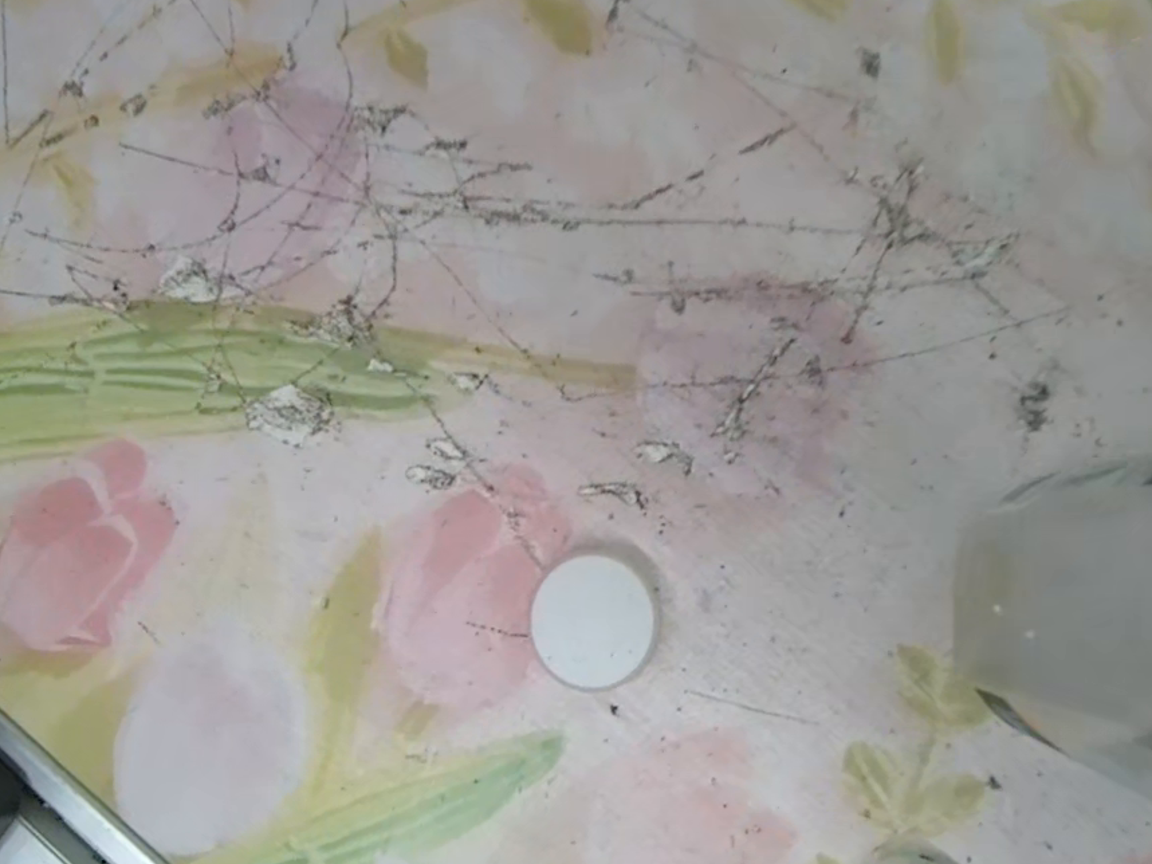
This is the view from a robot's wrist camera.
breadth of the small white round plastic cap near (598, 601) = 38 mm
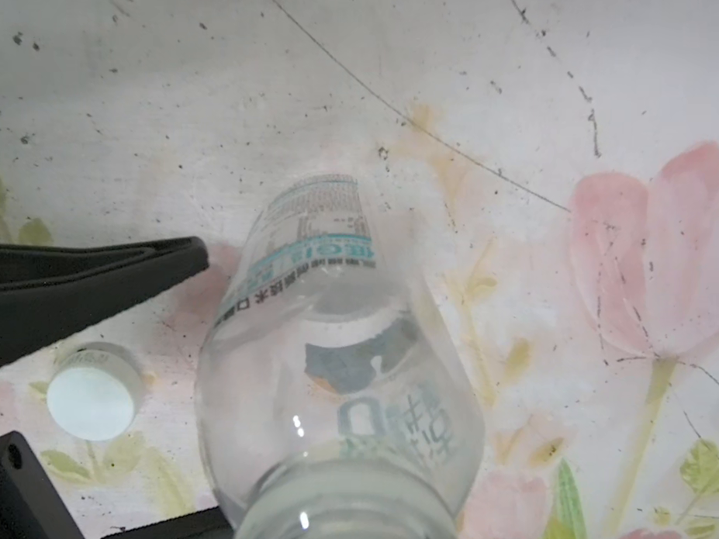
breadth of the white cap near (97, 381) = 38 mm
